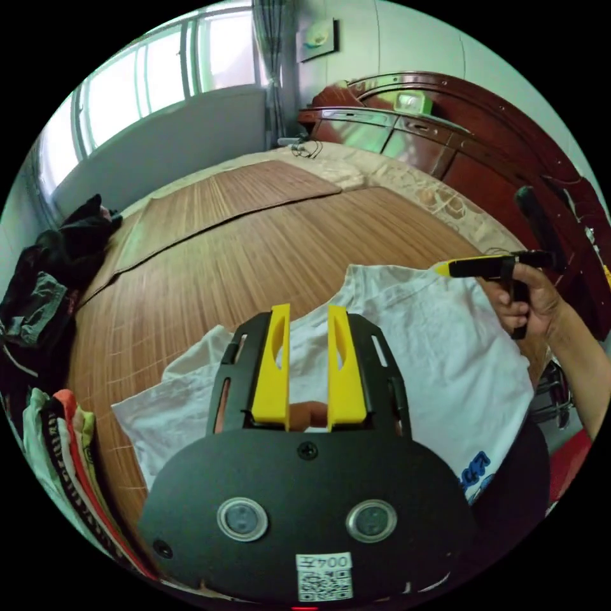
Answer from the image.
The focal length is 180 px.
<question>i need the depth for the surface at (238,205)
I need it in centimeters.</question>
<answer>~56.0 cm</answer>
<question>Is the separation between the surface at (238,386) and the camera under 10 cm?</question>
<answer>yes</answer>
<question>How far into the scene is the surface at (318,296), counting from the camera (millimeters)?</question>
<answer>~338 mm</answer>
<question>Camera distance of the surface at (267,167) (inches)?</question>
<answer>~33.8 in</answer>
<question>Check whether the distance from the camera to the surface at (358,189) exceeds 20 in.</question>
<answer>yes</answer>
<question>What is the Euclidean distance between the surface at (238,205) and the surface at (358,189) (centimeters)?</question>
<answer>~49.5 cm</answer>
